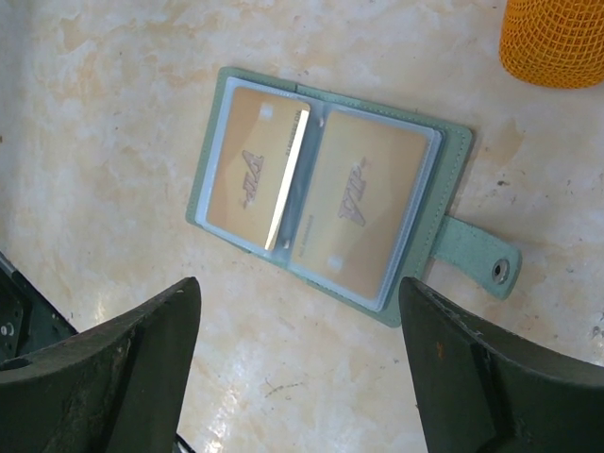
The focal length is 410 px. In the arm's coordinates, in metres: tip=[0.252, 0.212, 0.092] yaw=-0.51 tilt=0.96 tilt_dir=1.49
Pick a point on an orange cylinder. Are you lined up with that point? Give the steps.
Orange cylinder: pixel (567, 38)
Going straight down, the gripper lands at: (370, 266)
Error right in the picture ≈ 0.083 m
Error up in the picture ≈ 0.087 m
Picture right, in the arm's axes = (cos(yaw), sin(yaw)) = (cos(-0.51), sin(-0.51)) = (0.873, -0.488)
Picture up, in the arm's axes = (-sin(yaw), cos(yaw)) = (0.488, 0.873)
Move = error right × picture right + error up × picture up = 0.083 × (0.873, -0.488) + 0.087 × (0.488, 0.873) = (0.115, 0.035) m
New position = tip + move = (0.252, 0.212) + (0.115, 0.035) = (0.367, 0.247) m
Length of the move = √(0.115² + 0.035²) = 0.120 m
Lined up (within 0.02 m)? 0.120 ≥ 0.02, so no
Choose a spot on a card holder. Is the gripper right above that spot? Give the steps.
Card holder: pixel (328, 170)
Going straight down, the gripper lands at: (370, 266)
Error right in the picture ≈ -0.023 m
Error up in the picture ≈ 0.050 m
Picture right, in the arm's axes = (cos(yaw), sin(yaw)) = (cos(-0.51), sin(-0.51)) = (0.873, -0.488)
Picture up, in the arm's axes = (-sin(yaw), cos(yaw)) = (0.488, 0.873)
Move = error right × picture right + error up × picture up = -0.023 × (0.873, -0.488) + 0.050 × (0.488, 0.873) = (0.004, 0.055) m
New position = tip + move = (0.252, 0.212) + (0.004, 0.055) = (0.256, 0.267) m
Length of the move = √(0.004² + 0.055²) = 0.055 m
Lined up (within 0.02 m)? 0.055 ≥ 0.02, so no
